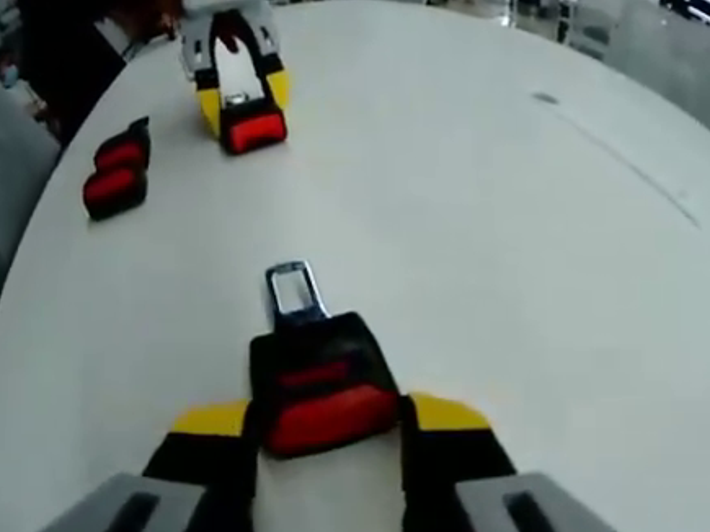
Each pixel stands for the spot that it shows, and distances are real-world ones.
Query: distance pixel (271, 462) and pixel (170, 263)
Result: About 5 in
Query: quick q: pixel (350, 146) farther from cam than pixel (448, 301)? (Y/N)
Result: Y
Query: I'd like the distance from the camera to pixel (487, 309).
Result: About 6 in
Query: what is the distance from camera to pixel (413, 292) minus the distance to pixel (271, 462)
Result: About 2 in
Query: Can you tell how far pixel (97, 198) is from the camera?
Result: About 8 in
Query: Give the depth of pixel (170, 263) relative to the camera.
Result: About 7 in
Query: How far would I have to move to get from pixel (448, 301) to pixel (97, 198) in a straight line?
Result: About 10 in
